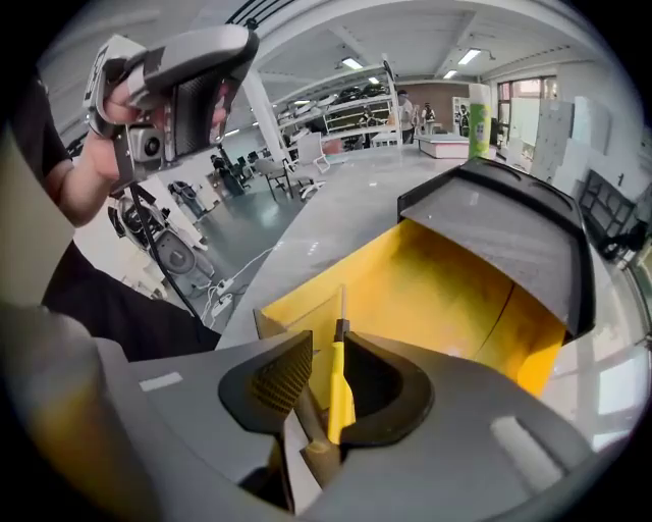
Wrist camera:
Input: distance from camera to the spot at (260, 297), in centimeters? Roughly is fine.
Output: It's about 21 centimeters away.
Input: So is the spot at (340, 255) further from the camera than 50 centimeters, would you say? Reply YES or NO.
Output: NO
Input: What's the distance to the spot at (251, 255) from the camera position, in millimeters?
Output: Looks like 1634 millimeters.
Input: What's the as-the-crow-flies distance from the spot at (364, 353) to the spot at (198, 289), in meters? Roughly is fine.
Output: The distance is about 2.02 meters.
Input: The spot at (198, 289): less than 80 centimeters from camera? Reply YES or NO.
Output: NO
